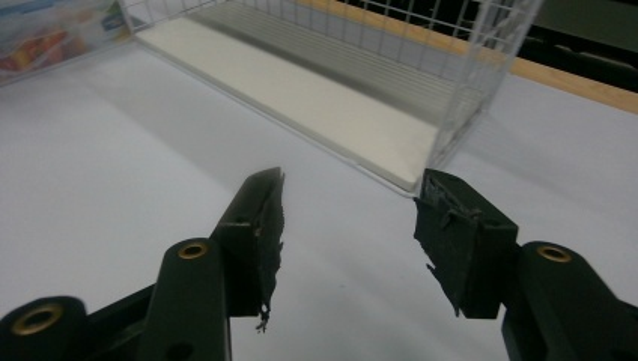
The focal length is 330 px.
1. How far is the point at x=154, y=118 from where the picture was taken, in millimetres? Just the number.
315
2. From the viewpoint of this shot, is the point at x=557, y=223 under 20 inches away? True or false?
true
